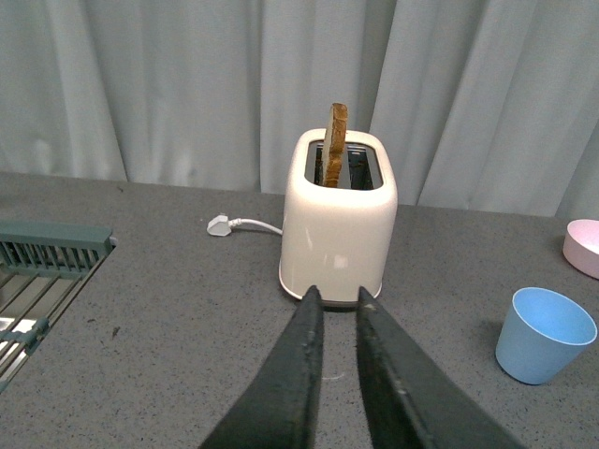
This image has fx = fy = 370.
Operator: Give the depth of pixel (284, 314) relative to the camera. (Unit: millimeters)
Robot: 468 mm
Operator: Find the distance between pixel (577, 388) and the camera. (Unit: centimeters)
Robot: 40.2 cm
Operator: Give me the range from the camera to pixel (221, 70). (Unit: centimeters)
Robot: 61.8 cm
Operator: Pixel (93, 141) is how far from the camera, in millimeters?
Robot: 704 mm
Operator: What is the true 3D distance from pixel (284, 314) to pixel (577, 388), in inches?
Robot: 13.1 in
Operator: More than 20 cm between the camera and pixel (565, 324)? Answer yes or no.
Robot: yes
